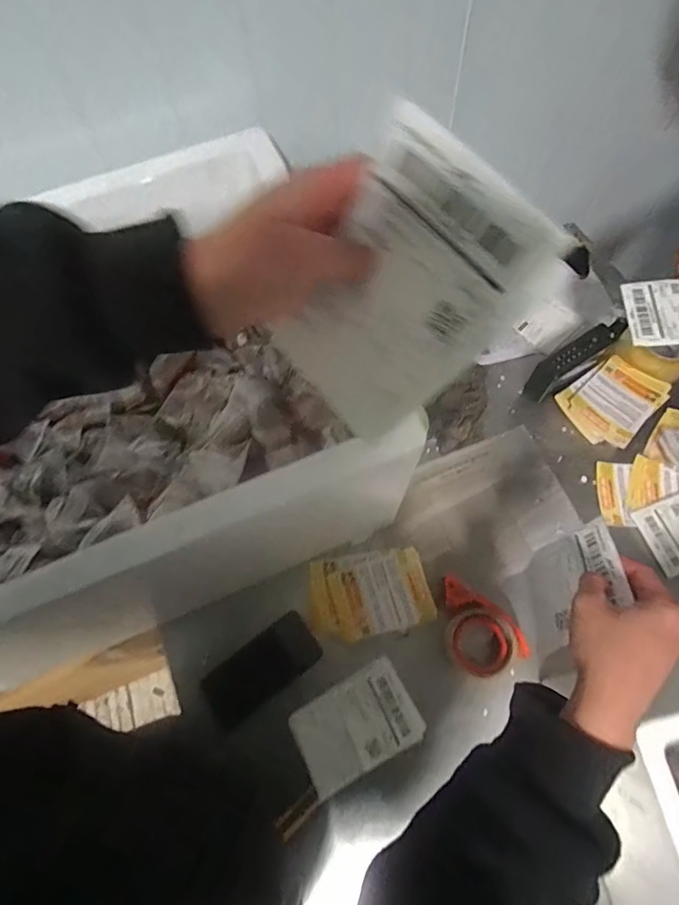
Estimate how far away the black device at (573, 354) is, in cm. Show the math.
Edge pixels: (522, 396), (622, 317)
Physical size across the line of sight ≈ 20.8 cm
Size in pixels = √((622 − 522)² + (396 − 317)²) = 127 px
Focal length ≈ 450 px
Depth = focal length × physical size ÷ size in pixels = 450 × 20.8 ÷ 127 = 73.7 cm
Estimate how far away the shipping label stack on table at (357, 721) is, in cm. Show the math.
Edge pixels: (303, 760), (408, 693)
Physical size across the line of sight ≈ 16.7 cm
Size in pixels = √((408 − 303)² + (760 − 693)²) = 125 px
Depth = focal length × physical size ÷ size in pixels = 450 × 16.7 ÷ 125 = 60.1 cm
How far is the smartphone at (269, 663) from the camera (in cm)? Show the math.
Edge pixels: (208, 709), (310, 629)
Physical size across the line of sight ≈ 18.1 cm
Size in pixels = √((310 − 208)² + (709 − 629)²) = 130 px
Depth = focal length × physical size ÷ size in pixels = 450 × 18.1 ÷ 130 = 62.7 cm
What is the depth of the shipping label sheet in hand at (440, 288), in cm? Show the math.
Edge pixels: (488, 164), (307, 382)
Physical size across the line of sight ≈ 16.3 cm
Size in pixels = √((488 − 307)² + (382 − 164)²) = 283 px
Depth = focal length × physical size ÷ size in pixels = 450 × 16.3 ÷ 283 = 25.9 cm
